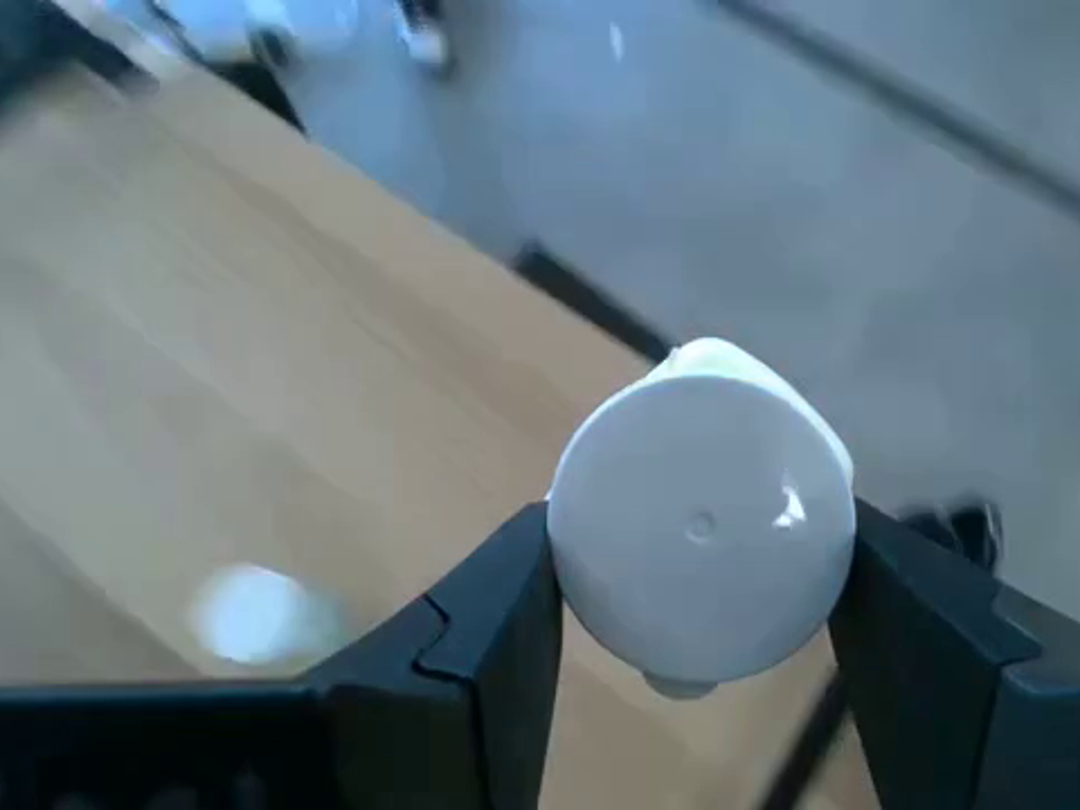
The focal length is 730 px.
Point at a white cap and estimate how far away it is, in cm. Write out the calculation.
Pixel: (703, 502)
Edges: (593, 633), (814, 412)
Span in the image = √((814 - 593)² + (633 - 412)²) = 313 px
Actual span ≈ 3.9 cm
Distance from the camera = focal length × actual span / span in the image = 730 × 3.9 / 313 = 9.1 cm
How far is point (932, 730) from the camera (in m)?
0.07
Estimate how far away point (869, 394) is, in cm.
135.2
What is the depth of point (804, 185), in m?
1.50
